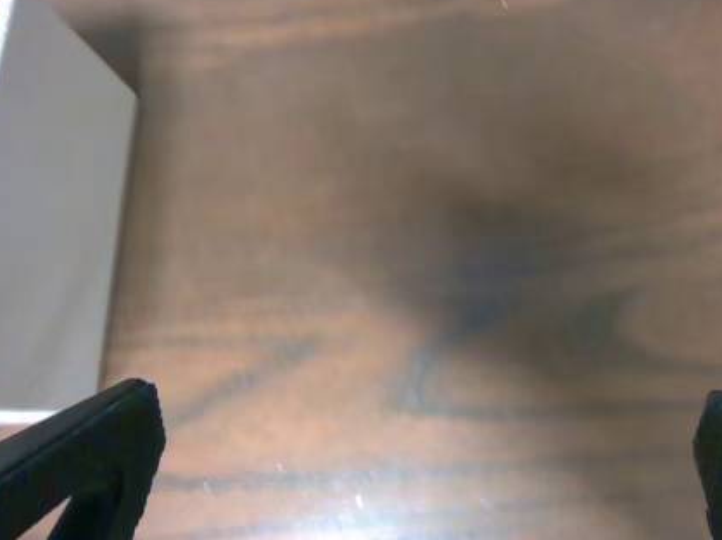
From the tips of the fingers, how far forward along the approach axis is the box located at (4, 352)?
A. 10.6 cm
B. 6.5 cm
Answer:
A. 10.6 cm
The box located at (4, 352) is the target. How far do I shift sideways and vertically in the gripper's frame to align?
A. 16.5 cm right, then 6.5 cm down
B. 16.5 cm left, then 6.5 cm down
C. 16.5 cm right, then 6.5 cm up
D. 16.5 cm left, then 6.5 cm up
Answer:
B. 16.5 cm left, then 6.5 cm down
